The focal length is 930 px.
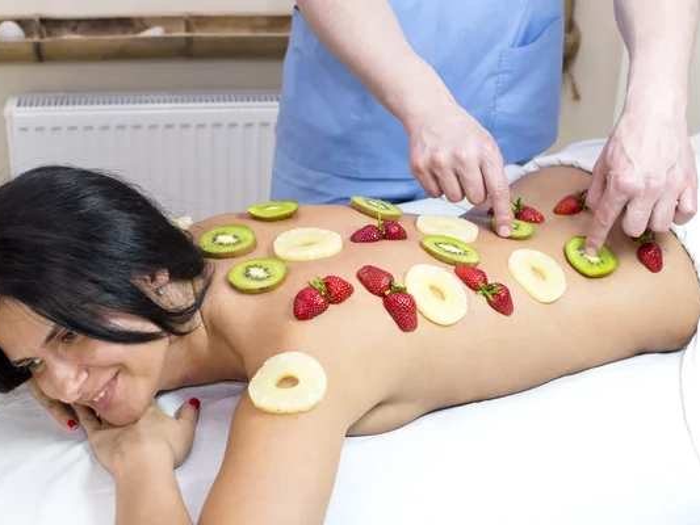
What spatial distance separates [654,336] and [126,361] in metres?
0.82

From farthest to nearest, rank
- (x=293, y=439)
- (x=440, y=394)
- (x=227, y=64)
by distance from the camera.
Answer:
1. (x=227, y=64)
2. (x=440, y=394)
3. (x=293, y=439)

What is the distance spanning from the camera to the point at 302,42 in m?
1.82

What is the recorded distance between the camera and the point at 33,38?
283 centimetres

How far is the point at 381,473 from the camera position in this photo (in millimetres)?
1232

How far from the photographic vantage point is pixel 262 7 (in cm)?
297

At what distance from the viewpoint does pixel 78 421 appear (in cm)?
135

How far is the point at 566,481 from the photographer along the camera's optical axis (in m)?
1.26

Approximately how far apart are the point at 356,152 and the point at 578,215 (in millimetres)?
473

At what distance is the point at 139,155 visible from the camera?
9.80 ft

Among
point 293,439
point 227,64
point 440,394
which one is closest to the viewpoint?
point 293,439

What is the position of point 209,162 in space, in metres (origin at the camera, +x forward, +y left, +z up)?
(3.04, 0.46, 0.33)

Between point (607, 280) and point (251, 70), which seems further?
point (251, 70)

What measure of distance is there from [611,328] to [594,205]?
0.65 feet

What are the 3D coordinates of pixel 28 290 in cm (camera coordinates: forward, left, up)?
(117, 40, -4)

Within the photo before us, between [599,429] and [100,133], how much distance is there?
2.05 meters

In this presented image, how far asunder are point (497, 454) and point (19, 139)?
208cm

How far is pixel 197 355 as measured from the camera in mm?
1408

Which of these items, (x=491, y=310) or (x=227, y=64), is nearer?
(x=491, y=310)

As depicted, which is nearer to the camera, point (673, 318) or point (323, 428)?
point (323, 428)

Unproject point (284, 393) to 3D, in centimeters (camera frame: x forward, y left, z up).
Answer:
(115, 8, -16)

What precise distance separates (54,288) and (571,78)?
7.57 feet

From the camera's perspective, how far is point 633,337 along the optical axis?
1471mm
